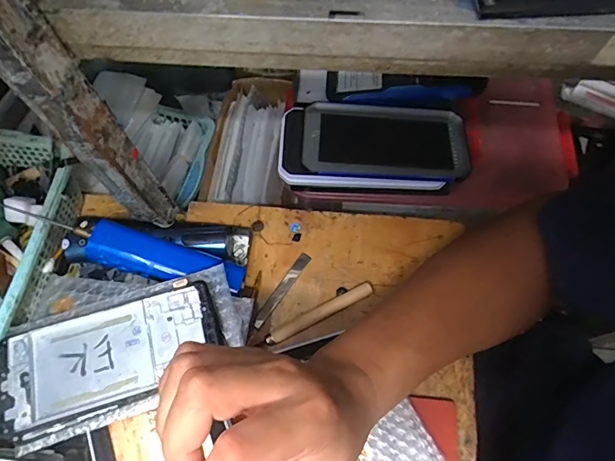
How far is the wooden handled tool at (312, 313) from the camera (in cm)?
39.7
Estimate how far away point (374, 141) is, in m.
0.460
